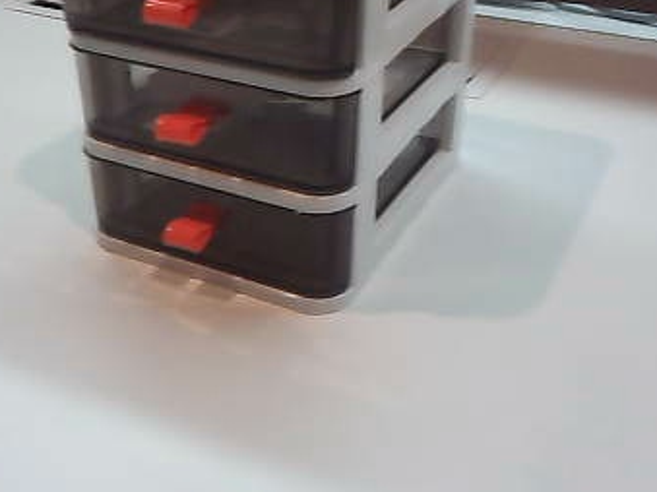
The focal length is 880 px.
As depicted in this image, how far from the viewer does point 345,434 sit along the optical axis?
1.041 ft

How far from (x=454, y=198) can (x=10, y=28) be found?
38.9 cm

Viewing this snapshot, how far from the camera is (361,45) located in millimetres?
315

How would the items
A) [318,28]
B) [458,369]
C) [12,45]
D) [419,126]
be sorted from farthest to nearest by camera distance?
[12,45] > [419,126] > [458,369] > [318,28]

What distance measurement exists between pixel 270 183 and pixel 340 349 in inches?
2.85

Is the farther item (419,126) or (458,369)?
(419,126)

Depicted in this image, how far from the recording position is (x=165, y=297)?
38.2 centimetres

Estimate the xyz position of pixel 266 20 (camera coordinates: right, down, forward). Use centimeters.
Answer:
(-2.2, -8.0, 30.9)

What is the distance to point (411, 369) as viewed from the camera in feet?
1.141

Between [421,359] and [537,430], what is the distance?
0.173 ft

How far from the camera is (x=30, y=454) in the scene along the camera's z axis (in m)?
0.306

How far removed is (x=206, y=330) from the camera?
364mm

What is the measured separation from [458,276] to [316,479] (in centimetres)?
13.4

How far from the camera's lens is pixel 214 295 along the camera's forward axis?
382 mm

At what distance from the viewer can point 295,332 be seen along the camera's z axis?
0.364 m

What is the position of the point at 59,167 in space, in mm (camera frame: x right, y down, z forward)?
(-147, -43, 475)

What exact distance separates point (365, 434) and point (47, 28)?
0.467 m

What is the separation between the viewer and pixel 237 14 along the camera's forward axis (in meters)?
0.311

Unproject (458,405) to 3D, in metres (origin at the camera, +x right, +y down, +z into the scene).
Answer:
(0.048, 0.059, 0.331)

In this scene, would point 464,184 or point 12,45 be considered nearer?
point 464,184

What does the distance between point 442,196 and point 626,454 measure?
0.178 meters

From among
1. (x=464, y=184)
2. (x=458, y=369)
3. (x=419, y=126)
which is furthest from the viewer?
(x=464, y=184)
